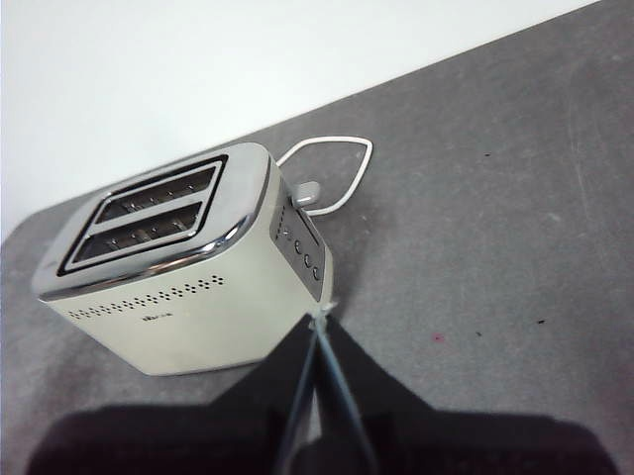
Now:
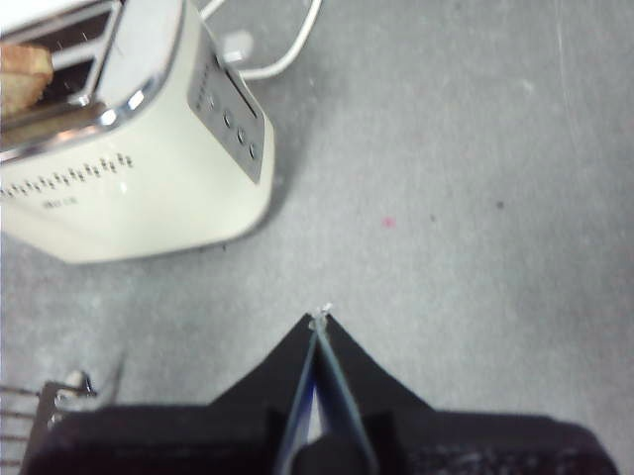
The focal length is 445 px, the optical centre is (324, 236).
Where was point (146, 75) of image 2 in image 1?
[241, 215]
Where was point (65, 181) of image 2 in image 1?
[167, 297]
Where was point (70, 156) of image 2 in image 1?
[175, 276]
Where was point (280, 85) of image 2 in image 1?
[337, 220]
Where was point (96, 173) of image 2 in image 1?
[193, 290]
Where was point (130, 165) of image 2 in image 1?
[221, 284]
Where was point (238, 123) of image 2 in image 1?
[305, 250]
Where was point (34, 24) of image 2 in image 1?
[153, 179]
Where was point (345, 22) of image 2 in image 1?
[391, 170]
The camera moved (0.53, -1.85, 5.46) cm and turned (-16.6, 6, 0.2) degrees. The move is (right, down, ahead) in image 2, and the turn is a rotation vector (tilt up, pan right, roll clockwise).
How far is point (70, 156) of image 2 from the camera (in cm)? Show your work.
Same point in image 1: (175, 276)
Lens distortion: small
Corrected for the turn = (175, 276) rotated by (16.6, -6, -0.2) degrees = (118, 145)
Disparity in x = 118 - 70 = 48 px
Pixels from centre = 118 - 324 = -206 px
Depth = (focal length * move right - pixels from centre * move ahead) / disparity = (445 * 0.53 - (-206) * 5.46) / 48 = (235.85 - (-1124.76)) / 48 = 1360.61 / 48 = 28.3 cm
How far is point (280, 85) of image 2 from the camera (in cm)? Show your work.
Same point in image 1: (337, 220)
Lens distortion: small
Corrected for the turn = (337, 220) rotated by (16.6, -6, -0.2) degrees = (289, 85)
Disparity in x = 289 - 280 = 9 px, too small to triangulate
Depth by eye ≈ 50.7 cm
